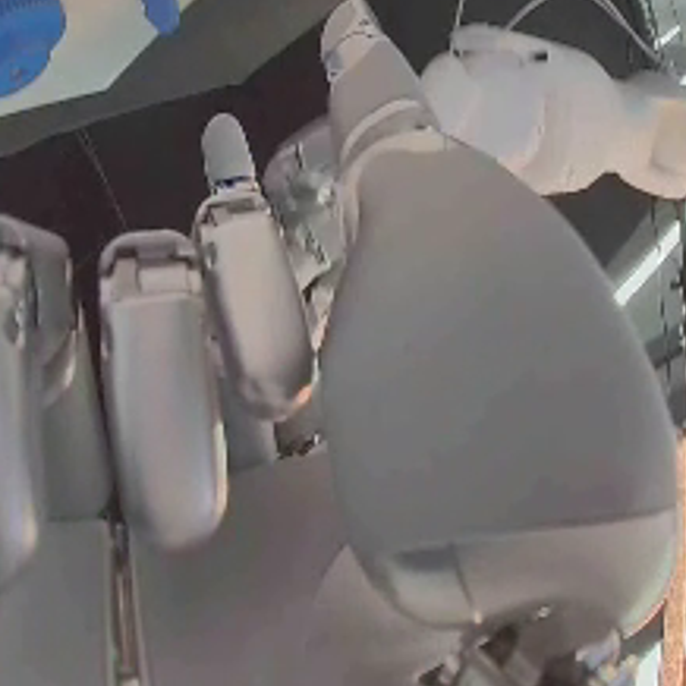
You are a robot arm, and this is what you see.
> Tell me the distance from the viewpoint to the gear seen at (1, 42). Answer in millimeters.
125 millimeters
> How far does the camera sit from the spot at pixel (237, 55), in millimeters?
509 millimeters
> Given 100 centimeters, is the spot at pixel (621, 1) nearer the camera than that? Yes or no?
Yes
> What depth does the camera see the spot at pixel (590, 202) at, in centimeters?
125.2 centimeters
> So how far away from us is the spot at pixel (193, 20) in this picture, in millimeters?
294 millimeters
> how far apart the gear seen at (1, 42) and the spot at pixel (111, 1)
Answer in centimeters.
8.1 centimeters
